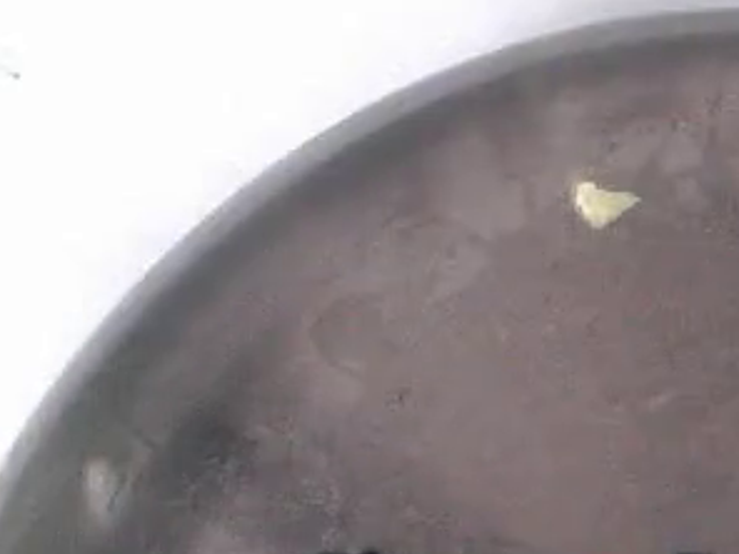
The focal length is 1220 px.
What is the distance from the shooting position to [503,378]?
0.659ft

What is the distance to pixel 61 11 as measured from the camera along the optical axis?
22.0cm

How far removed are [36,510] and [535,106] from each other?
10.1cm

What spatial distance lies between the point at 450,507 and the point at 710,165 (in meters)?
0.073

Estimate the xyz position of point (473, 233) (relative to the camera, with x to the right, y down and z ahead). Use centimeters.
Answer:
(1.7, -0.7, 20.2)

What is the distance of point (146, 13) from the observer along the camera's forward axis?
22.0 cm

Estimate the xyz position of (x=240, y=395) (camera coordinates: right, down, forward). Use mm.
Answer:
(-20, 19, 196)

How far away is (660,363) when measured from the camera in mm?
202

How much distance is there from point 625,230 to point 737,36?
0.125ft

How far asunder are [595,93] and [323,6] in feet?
0.168

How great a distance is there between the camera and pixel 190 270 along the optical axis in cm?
19.7

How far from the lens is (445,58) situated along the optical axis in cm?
21.7

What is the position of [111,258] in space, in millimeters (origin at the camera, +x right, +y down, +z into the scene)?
(-42, -3, 210)

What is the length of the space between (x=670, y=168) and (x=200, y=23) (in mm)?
85

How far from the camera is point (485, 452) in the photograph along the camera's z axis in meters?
0.199

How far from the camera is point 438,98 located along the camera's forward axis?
0.659 ft

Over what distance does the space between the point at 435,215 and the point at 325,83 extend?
33 mm

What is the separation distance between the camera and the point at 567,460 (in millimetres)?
199
